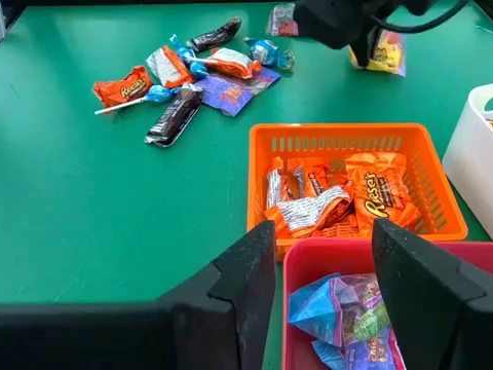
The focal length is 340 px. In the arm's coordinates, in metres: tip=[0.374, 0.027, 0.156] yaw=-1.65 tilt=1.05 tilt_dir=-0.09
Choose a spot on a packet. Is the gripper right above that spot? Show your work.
Packet: at (114, 93)
Spot straight below the gripper: (300, 355)
Offset right in the picture ≈ -0.198 m
Offset up in the picture ≈ 0.248 m
Picture right, in the arm's axes = (cos(yaw), sin(yaw)) = (cos(-1.65), sin(-1.65)) = (-0.079, -0.997)
Picture up, in the arm's axes = (-sin(yaw), cos(yaw)) = (0.997, -0.079)
Move = offset right × picture right + offset up × picture up = -0.198 × (-0.079, -0.997) + 0.248 × (0.997, -0.079) = (0.263, 0.178) m
Goal = tip + move = (0.374, 0.027) + (0.263, 0.178) = (0.637, 0.205) m
Distance to move = √(0.263² + 0.178²) = 0.318 m
Lined up (within 0.02 m)? 0.318 ≥ 0.02, so no
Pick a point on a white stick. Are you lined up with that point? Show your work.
White stick: at (135, 102)
Spot straight below the gripper: (300, 355)
Offset right in the picture ≈ -0.179 m
Offset up in the picture ≈ 0.247 m
Picture right, in the arm's axes = (cos(yaw), sin(yaw)) = (cos(-1.65), sin(-1.65)) = (-0.079, -0.997)
Picture up, in the arm's axes = (-sin(yaw), cos(yaw)) = (0.997, -0.079)
Move = offset right × picture right + offset up × picture up = -0.179 × (-0.079, -0.997) + 0.247 × (0.997, -0.079) = (0.260, 0.159) m
Goal = tip + move = (0.374, 0.027) + (0.260, 0.159) = (0.634, 0.186) m
Distance to move = √(0.260² + 0.159²) = 0.305 m
Lined up (within 0.02 m)? 0.305 ≥ 0.02, so no
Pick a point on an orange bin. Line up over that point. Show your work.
Orange bin: at (293, 140)
Spot straight below the gripper: (300, 355)
Offset right in the picture ≈ -0.007 m
Offset up in the picture ≈ 0.160 m
Picture right, in the arm's axes = (cos(yaw), sin(yaw)) = (cos(-1.65), sin(-1.65)) = (-0.079, -0.997)
Picture up, in the arm's axes = (-sin(yaw), cos(yaw)) = (0.997, -0.079)
Move = offset right × picture right + offset up × picture up = -0.007 × (-0.079, -0.997) + 0.160 × (0.997, -0.079) = (0.160, -0.006) m
Goal = tip + move = (0.374, 0.027) + (0.160, -0.006) = (0.534, 0.021) m
Distance to move = √(0.160² + (-0.006)²) = 0.160 m
Already lined up (within 0.02 m)? 0.160 ≥ 0.02, so no
